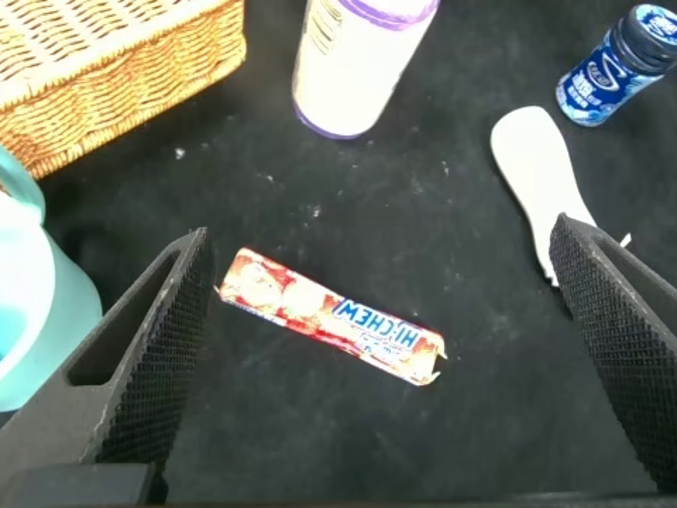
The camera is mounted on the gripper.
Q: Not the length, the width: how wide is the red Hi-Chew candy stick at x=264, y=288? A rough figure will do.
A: Edge to edge, the red Hi-Chew candy stick at x=264, y=288 spans 0.03 metres.
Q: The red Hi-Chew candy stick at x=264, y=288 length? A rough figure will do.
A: The estimate for the length of the red Hi-Chew candy stick at x=264, y=288 is 0.12 metres.
